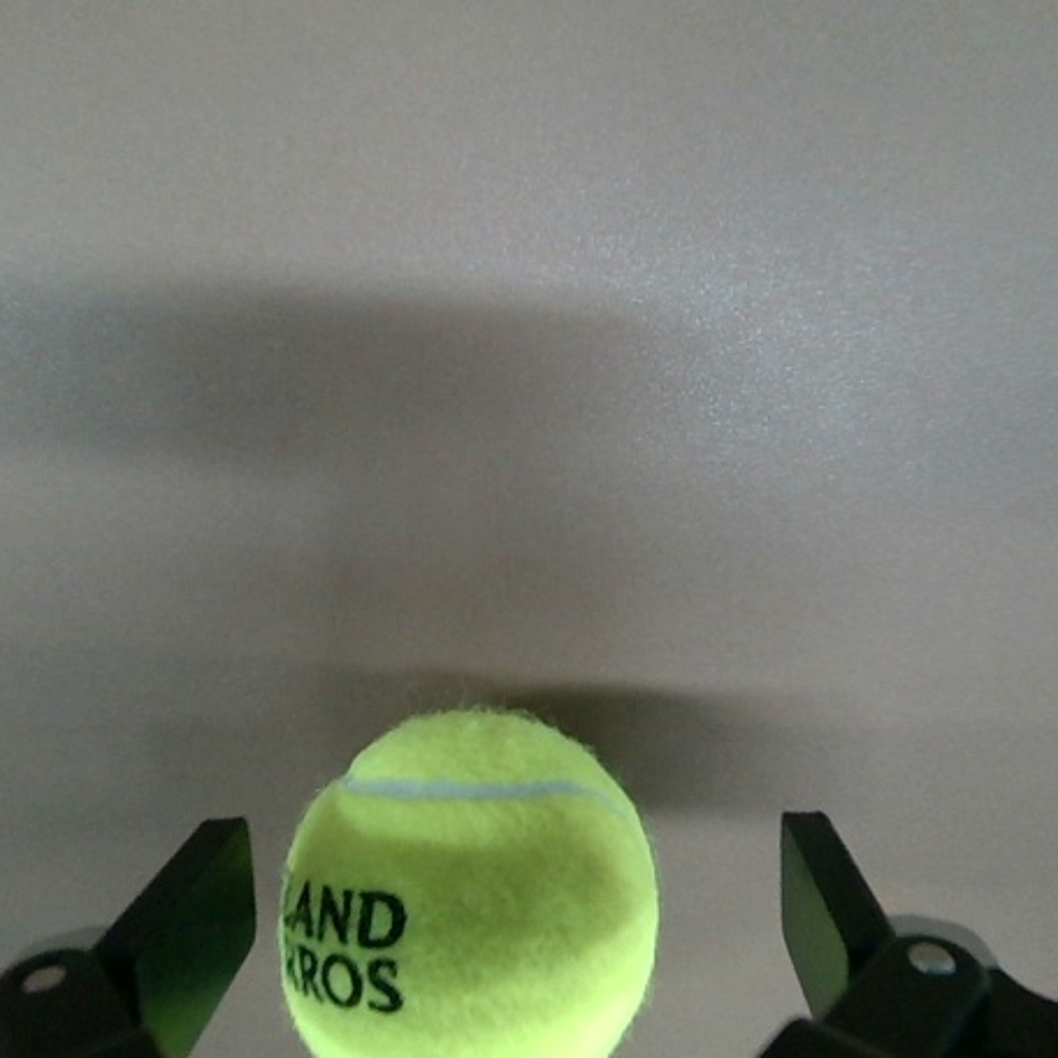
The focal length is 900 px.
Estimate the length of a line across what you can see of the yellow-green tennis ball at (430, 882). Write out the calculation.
Actual span ≈ 6.2 cm
Edges: (281, 882), (657, 882)
Span in pixels = 657 - 281 = 376 px
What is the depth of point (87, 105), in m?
0.164
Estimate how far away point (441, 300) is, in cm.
17.3
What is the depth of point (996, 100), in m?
0.171
